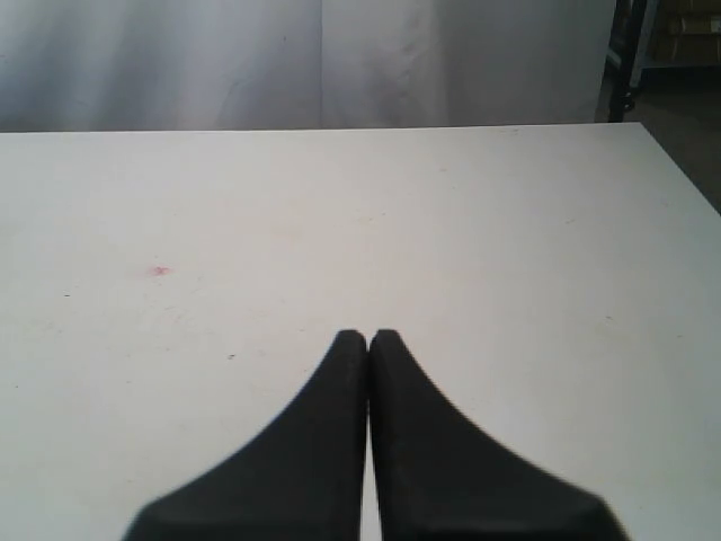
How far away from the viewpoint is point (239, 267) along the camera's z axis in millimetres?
453

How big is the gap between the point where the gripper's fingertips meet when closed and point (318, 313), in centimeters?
28.5

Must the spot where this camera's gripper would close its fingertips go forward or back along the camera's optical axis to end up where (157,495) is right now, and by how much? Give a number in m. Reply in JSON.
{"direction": "forward", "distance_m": 0.170}

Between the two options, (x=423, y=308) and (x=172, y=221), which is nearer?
(x=423, y=308)

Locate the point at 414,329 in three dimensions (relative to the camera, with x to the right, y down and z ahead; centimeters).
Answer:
(3.8, 5.8, 38.7)

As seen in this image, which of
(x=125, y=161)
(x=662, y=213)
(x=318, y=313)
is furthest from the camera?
(x=125, y=161)

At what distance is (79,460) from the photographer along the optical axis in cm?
30.9

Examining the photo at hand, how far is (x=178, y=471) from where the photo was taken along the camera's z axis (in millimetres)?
301

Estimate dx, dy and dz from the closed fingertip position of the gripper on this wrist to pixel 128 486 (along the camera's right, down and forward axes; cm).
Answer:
(-12.3, 9.2, 17.5)

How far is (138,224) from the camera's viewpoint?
0.51 m

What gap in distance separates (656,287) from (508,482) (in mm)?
409

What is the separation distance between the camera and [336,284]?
0.43m

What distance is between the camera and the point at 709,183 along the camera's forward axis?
2057 mm

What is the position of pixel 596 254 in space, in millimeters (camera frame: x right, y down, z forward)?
(192, 6, 453)

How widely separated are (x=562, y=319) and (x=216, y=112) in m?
0.63

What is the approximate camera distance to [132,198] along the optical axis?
0.55 m

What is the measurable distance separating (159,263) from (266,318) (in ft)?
0.40

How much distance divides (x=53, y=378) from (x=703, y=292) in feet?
1.48

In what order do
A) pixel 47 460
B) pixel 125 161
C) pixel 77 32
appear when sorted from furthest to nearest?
pixel 77 32
pixel 125 161
pixel 47 460

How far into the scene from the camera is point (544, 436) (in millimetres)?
312

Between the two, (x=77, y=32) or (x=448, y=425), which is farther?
(x=77, y=32)

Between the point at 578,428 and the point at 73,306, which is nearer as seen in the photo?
the point at 578,428

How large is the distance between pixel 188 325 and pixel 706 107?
2.94 meters

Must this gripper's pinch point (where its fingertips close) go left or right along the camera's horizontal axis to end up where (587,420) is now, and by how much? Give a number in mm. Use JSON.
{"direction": "right", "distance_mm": 129}

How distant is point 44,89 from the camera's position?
821mm

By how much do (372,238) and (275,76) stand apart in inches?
16.85

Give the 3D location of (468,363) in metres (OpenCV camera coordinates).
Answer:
(0.070, 0.075, 0.360)
